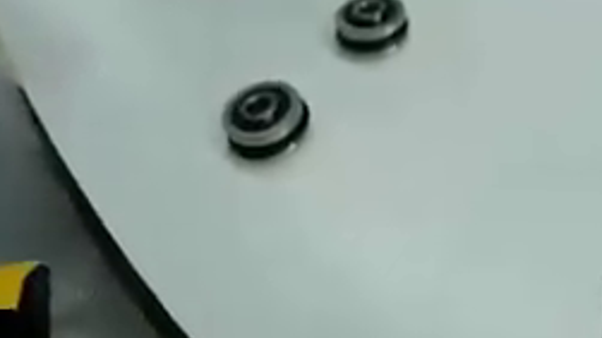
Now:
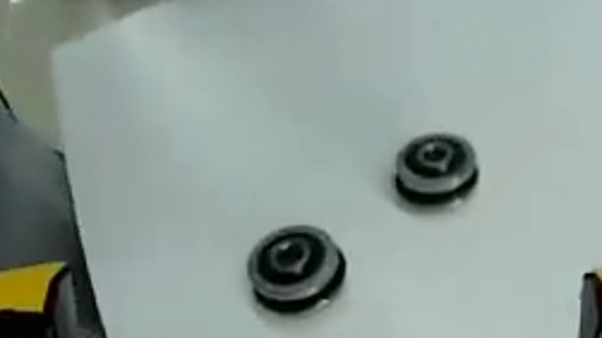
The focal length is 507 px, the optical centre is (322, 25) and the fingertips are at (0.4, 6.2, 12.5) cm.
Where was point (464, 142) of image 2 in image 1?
out of view
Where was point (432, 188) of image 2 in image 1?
[369, 36]
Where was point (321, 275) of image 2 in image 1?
[288, 121]
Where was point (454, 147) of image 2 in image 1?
[385, 1]
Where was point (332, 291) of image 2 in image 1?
[299, 134]
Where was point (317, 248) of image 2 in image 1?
[283, 98]
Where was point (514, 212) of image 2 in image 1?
[448, 65]
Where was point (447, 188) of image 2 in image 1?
[381, 35]
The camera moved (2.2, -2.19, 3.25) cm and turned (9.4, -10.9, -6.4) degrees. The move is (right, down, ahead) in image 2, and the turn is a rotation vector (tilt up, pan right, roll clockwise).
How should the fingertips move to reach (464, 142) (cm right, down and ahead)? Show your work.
Match in image 1: out of view, so can't triangulate
Depth ≈ 25.3 cm
Right of the camera ≈ 7.4 cm
Down from the camera ≈ 6.1 cm
Offset = (right, down, depth) − fingertips = (7.4, 6.1, 25.3) − (0.4, 6.2, 12.5) = (7.0, -0.1, 12.8) cm
Between the fingers? no
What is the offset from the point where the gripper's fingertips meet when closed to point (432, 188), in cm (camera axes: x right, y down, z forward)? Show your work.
Match in image 1: (369, 36)
Lens distortion: too large to triangulate
Depth ≈ 23.3 cm
Right of the camera ≈ 5.3 cm
Down from the camera ≈ 7.9 cm
Offset = (right, down, depth) − fingertips = (5.3, 7.9, 23.3) − (0.4, 6.2, 12.5) = (4.9, 1.7, 10.8) cm
Between the fingers? no
